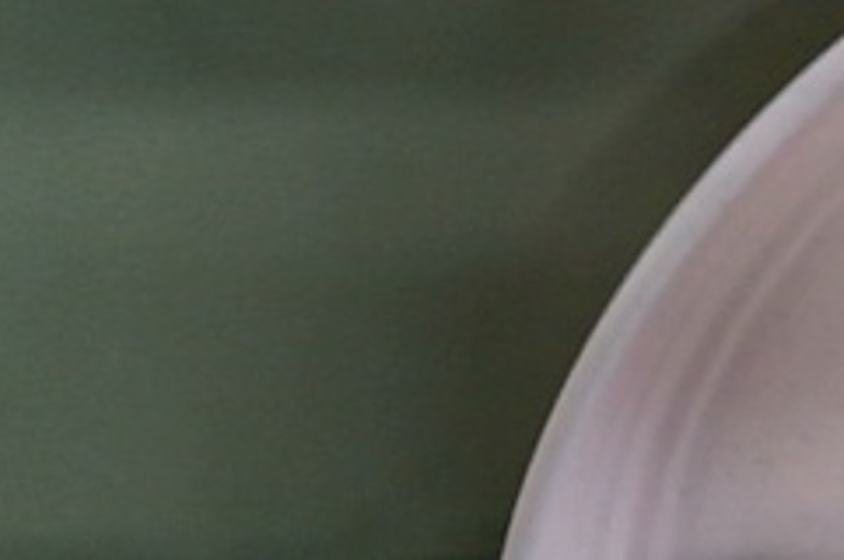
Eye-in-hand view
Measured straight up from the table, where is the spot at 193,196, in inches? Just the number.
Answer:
0.0
